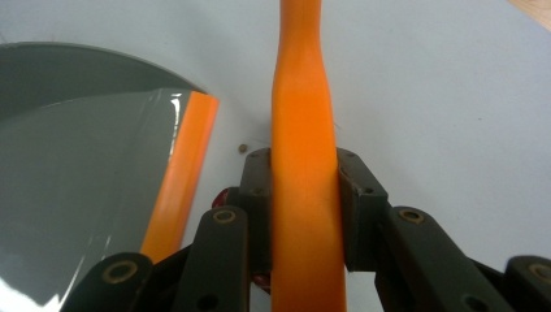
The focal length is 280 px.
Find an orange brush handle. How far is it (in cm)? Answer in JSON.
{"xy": [307, 238], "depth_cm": 8.2}
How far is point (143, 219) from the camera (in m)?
0.151
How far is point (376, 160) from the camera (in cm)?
16.7
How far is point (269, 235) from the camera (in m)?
0.078
